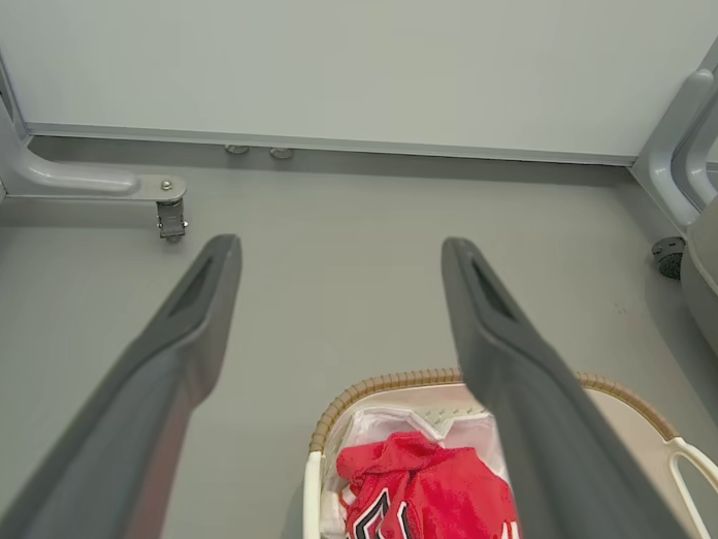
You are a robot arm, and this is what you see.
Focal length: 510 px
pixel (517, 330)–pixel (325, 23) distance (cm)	60.0
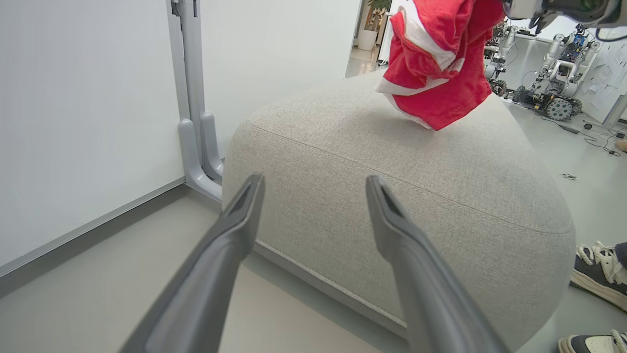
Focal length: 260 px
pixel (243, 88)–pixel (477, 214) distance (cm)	68.2
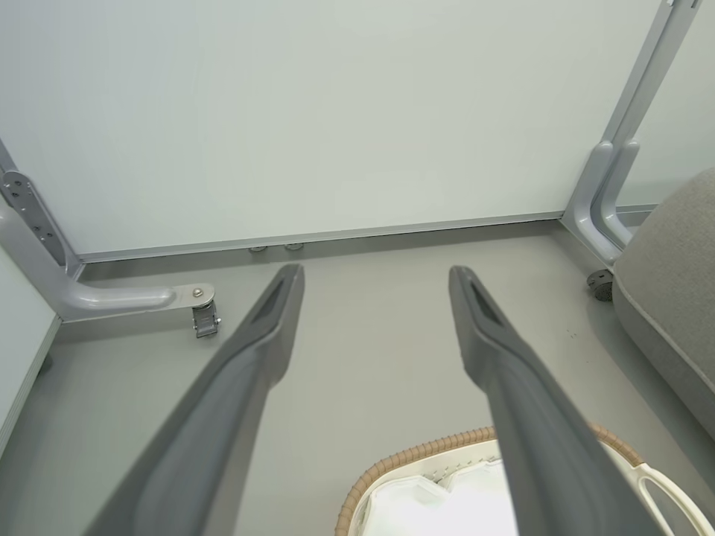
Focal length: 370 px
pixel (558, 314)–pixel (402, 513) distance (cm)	46.4
